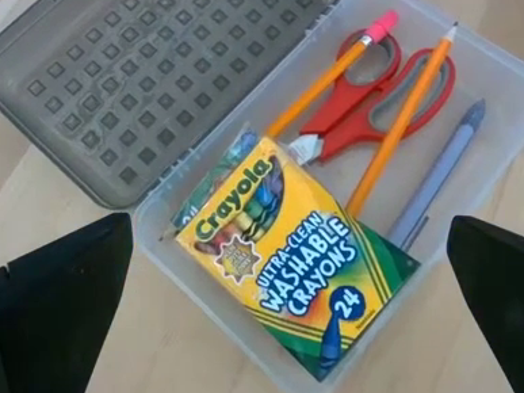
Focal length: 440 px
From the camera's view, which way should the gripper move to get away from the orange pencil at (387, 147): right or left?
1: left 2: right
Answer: 1
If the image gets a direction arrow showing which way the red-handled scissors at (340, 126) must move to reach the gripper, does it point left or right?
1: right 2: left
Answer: 2
